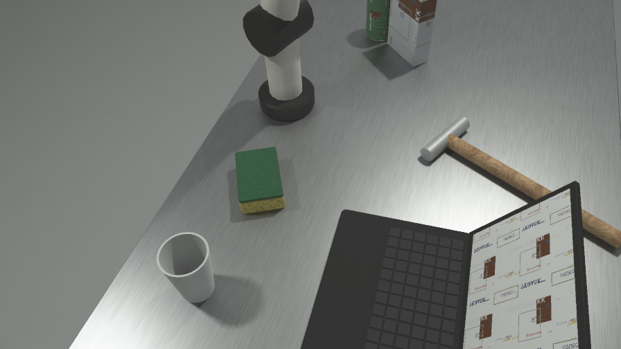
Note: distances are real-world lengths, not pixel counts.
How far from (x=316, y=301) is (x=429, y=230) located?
0.210m

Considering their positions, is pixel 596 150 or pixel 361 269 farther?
pixel 596 150

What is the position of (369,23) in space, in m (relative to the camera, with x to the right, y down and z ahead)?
(0.128, -0.328, 1.110)

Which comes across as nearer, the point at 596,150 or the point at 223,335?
the point at 223,335

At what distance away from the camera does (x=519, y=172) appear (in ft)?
2.760

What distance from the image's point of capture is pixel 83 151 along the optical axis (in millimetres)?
2154

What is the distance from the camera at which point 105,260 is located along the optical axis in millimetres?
1798

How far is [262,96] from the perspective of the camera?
979 millimetres

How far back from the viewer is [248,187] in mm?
833

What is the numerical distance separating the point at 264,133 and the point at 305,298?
348mm

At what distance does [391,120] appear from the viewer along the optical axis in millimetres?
970

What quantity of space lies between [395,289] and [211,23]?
2.317 m

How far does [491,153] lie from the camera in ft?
2.962

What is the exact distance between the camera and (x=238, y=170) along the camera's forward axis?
0.858 meters

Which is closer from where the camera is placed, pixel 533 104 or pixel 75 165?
pixel 533 104

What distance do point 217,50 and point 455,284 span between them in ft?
6.922

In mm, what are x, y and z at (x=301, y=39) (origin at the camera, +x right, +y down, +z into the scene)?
(-20, -305, 1154)
